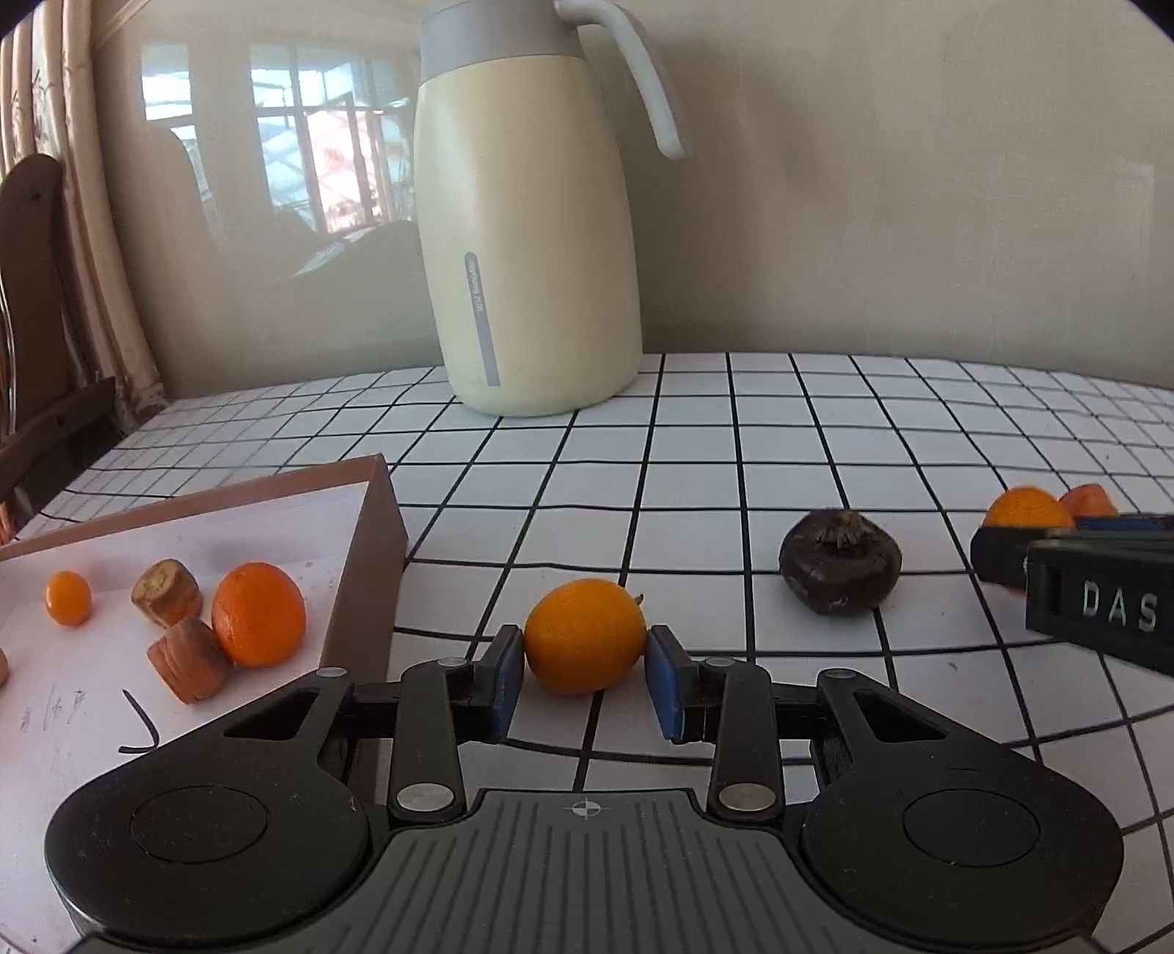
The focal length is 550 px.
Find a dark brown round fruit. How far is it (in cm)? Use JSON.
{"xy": [841, 562], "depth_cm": 16.5}
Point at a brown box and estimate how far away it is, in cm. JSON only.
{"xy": [382, 544], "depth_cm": 19.8}
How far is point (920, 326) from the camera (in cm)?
37.2
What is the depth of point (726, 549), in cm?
21.4
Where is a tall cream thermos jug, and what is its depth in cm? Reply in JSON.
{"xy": [529, 243], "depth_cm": 27.1}
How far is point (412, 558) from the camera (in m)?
0.233
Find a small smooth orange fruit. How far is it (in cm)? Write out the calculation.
Location: (585, 635)
Edges: (567, 583), (603, 690)
Apparent size = sqrt((603 - 567)**2 + (690 - 583)**2) = 113 px
True size ~ 3.2 cm
Distance from the camera = focal length * true size / apparent size = 550 * 3.2 / 113 = 15.6 cm
